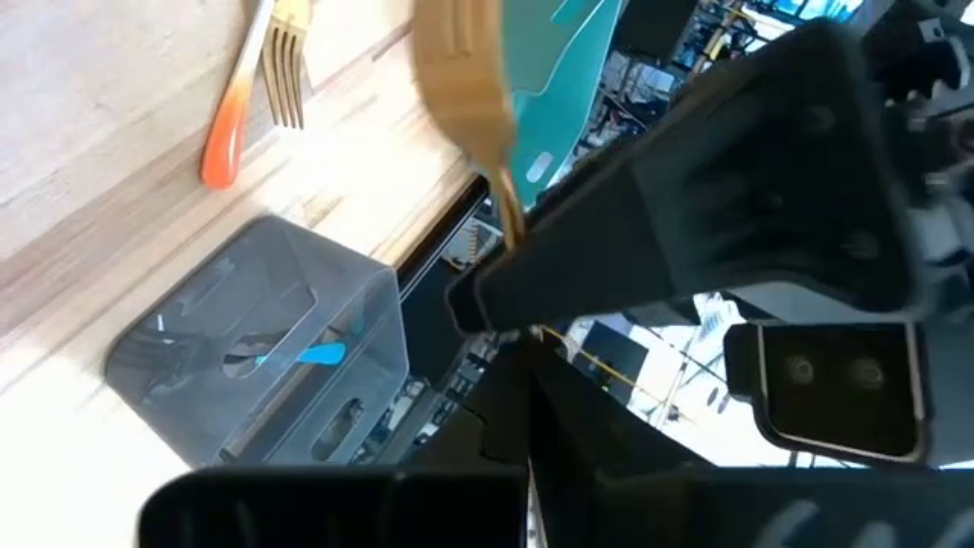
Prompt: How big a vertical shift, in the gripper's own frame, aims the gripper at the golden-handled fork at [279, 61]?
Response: 7.0 cm up

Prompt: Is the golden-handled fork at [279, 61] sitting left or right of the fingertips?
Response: left

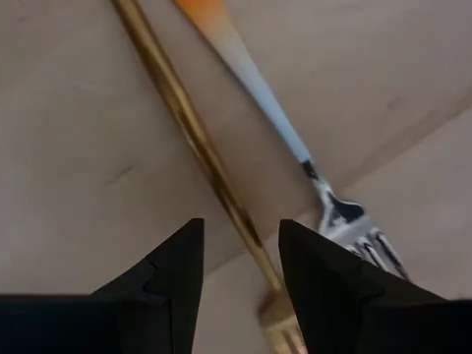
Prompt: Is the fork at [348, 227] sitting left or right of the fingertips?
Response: right

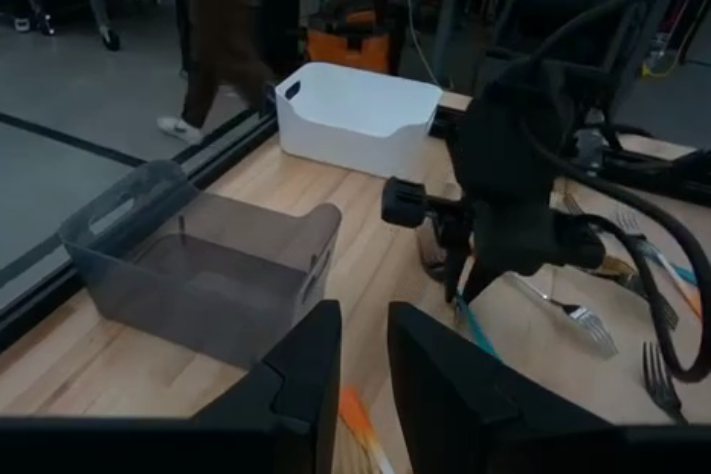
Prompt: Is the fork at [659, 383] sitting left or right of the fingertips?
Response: right

